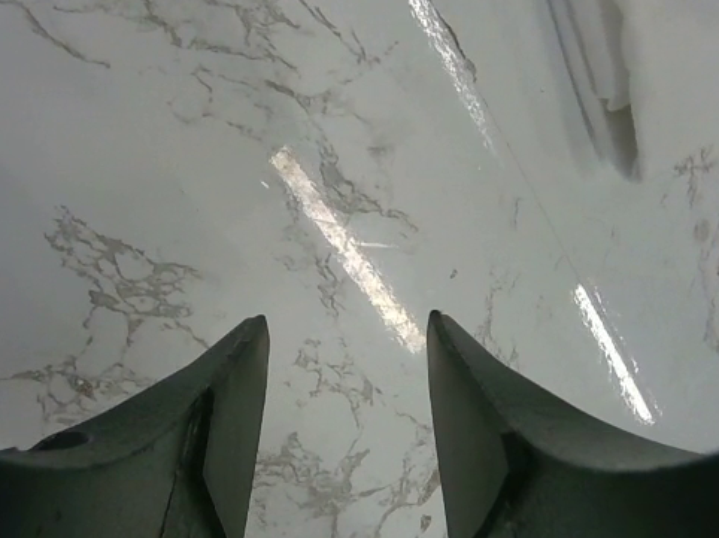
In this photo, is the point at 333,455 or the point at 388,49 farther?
the point at 333,455

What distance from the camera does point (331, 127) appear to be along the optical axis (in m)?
0.209

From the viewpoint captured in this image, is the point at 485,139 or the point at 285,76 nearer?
the point at 285,76

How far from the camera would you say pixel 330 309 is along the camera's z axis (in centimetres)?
22.3

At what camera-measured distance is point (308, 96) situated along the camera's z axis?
203 mm

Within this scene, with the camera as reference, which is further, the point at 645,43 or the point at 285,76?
the point at 645,43

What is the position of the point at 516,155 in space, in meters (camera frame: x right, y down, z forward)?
(0.067, -0.048, 0.248)

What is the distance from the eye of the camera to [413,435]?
0.253 m

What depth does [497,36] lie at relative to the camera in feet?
0.764

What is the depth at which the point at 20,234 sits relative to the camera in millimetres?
172

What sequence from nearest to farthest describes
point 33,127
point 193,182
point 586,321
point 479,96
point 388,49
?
point 33,127 → point 193,182 → point 388,49 → point 479,96 → point 586,321

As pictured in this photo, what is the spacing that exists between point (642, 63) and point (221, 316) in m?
0.195

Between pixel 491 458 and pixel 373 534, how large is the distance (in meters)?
0.192

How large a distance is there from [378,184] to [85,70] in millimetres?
106

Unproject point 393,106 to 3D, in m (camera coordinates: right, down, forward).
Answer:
(0.013, -0.061, 0.218)

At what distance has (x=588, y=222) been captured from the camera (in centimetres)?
27.5

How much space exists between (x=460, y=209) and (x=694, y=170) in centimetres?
14.7

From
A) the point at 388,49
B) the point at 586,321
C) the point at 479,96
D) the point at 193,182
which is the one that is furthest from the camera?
the point at 586,321

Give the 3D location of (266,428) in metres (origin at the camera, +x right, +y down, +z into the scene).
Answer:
(-0.035, 0.060, 0.221)

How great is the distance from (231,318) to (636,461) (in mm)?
163

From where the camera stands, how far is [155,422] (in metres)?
0.083

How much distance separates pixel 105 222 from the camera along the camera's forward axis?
0.598 feet

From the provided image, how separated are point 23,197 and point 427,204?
14.2 cm
